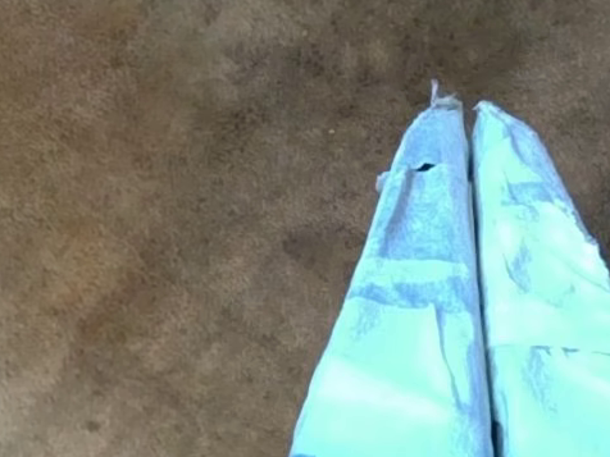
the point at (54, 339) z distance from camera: 61.2 centimetres
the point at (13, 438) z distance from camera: 64.5 centimetres
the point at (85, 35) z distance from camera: 53.6 centimetres
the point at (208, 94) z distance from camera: 53.8 centimetres
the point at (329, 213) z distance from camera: 55.4 centimetres
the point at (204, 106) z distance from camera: 54.1 centimetres
